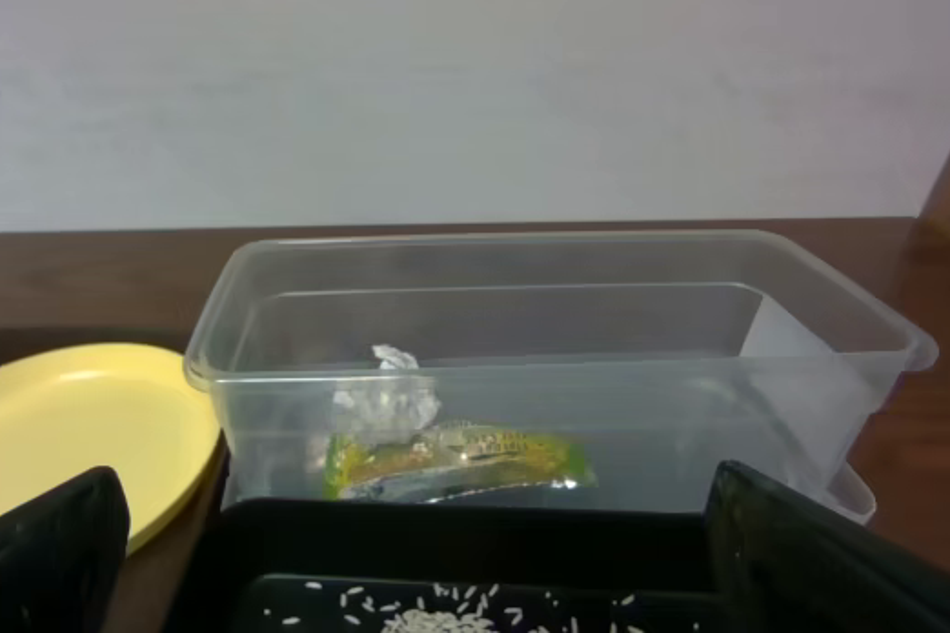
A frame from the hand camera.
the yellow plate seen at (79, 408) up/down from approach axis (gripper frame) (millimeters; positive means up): -141
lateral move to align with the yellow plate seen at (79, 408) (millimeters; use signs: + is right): -205
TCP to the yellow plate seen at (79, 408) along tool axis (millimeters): 233
